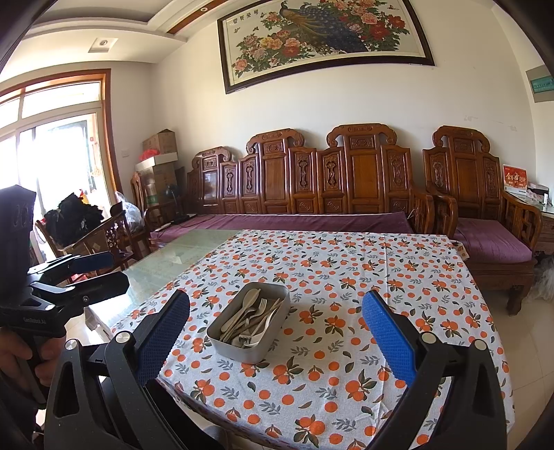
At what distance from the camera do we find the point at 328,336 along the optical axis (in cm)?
40.7

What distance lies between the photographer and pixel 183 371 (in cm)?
34.8

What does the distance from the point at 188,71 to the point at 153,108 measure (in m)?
0.73

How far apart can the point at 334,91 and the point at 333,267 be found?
1389 millimetres

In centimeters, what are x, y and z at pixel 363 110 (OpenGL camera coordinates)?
(64.8, 91.4, -129.3)

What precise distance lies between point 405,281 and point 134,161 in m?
2.72

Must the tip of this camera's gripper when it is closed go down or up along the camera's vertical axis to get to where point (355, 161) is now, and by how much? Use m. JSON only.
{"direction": "up", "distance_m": 0.559}

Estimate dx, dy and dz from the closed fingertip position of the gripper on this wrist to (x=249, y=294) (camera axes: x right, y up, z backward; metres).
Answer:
(-0.070, -0.122, -0.414)

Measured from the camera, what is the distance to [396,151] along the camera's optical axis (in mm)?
1245

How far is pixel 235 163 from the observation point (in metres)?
1.86

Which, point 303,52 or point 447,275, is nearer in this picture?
point 447,275

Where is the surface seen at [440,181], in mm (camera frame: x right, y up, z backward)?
(1149, 362, -1134)

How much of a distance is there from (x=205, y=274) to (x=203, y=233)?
1.558 feet

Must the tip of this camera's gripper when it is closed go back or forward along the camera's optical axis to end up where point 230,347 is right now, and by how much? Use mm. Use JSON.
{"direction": "forward", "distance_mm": 229}

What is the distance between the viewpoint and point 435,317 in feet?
1.20

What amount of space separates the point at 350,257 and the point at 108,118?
2.71 m

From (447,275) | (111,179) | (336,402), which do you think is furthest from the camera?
(111,179)

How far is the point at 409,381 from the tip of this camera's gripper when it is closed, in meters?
0.09

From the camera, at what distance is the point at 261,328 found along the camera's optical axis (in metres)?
0.45

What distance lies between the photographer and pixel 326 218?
1.43m

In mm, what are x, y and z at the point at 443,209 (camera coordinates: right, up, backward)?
(880, 129, -865)

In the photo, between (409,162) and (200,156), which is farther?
(200,156)

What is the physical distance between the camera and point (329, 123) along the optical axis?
1.44 meters

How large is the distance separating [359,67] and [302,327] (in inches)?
68.21

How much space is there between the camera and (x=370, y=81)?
3.851 ft

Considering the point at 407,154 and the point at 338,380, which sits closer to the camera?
the point at 338,380

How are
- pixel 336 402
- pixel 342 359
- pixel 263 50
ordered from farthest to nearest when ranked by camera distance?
pixel 263 50, pixel 342 359, pixel 336 402
